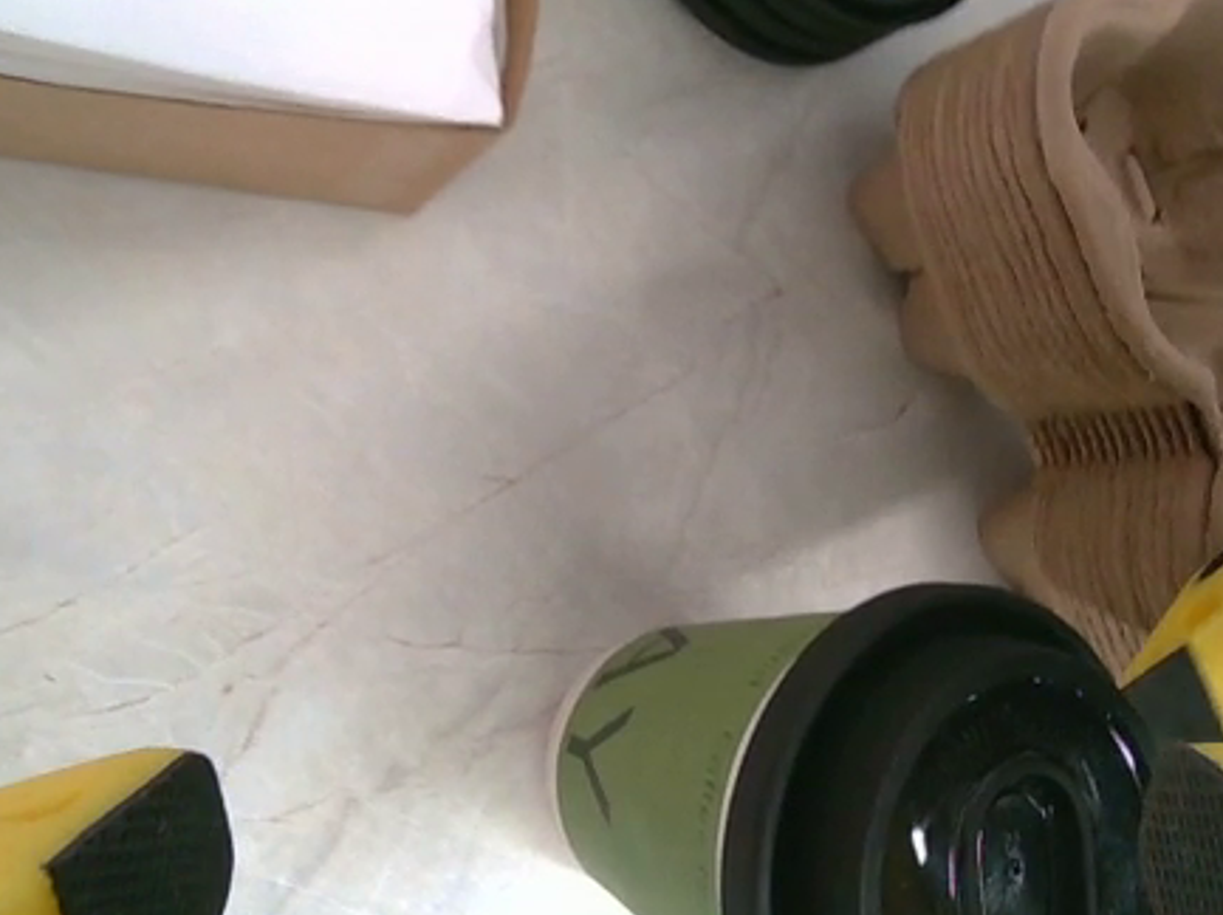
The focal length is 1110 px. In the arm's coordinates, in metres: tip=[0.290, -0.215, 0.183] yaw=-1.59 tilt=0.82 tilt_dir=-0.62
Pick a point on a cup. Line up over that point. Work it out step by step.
Cup: at (871, 811)
Where the gripper would land: (270, 682)
Error right in the picture ≈ 0.057 m
Error up in the picture ≈ -0.012 m
Picture right, in the arm's axes = (cos(yaw), sin(yaw)) = (cos(-1.59), sin(-1.59)) = (-0.019, -1.000)
Picture up, in the arm's axes = (-sin(yaw), cos(yaw)) = (1.000, -0.019)
Move = error right × picture right + error up × picture up = 0.057 × (-0.019, -1.000) + (-0.012) × (1.000, -0.019) = (-0.013, -0.057) m
New position = tip + move = (0.290, -0.215) + (-0.013, -0.057) = (0.277, -0.272) m
Distance to move = √((-0.013)² + (-0.057)²) = 0.058 m
Lined up before moving (within 0.02 m)? 0.058 ≥ 0.02, so no
